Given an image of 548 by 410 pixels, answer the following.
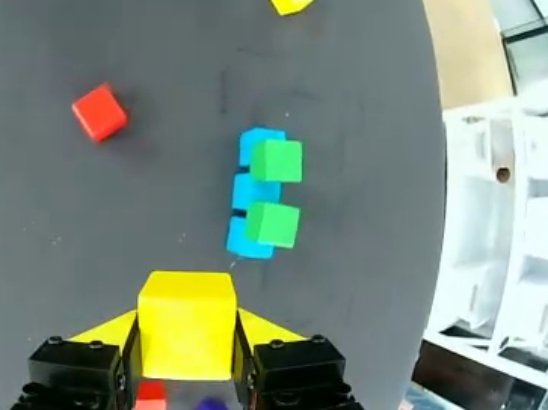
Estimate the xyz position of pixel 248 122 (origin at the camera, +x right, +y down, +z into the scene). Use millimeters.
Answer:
(-22, -74, 280)

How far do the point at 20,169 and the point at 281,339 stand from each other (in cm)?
23.6

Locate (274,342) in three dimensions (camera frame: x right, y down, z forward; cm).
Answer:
(0.1, 3.8, 8.2)

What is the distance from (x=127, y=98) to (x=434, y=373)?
6.597 ft

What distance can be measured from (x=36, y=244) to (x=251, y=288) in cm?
19.3

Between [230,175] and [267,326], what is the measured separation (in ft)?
0.64

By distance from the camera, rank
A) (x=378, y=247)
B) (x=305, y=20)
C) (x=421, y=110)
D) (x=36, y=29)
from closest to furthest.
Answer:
(x=36, y=29), (x=305, y=20), (x=378, y=247), (x=421, y=110)

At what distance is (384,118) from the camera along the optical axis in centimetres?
36.1

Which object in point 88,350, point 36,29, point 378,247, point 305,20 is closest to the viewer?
point 88,350

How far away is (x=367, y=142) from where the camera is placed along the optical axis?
348 millimetres

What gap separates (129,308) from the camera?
0.781 feet

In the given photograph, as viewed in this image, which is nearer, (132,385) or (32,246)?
(132,385)

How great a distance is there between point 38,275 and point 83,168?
9.8cm

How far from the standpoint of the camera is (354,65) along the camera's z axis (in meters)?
0.34

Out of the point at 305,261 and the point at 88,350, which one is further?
the point at 305,261

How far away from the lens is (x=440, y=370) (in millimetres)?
1491

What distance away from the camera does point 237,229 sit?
262 millimetres

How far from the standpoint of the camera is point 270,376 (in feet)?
0.23

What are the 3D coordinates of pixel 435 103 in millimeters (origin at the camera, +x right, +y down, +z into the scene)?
(248, -144, 415)

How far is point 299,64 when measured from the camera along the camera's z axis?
0.30 metres

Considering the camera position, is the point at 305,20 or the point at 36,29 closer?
the point at 36,29

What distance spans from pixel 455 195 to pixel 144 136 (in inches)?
62.24

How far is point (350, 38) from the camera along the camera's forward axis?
338 mm
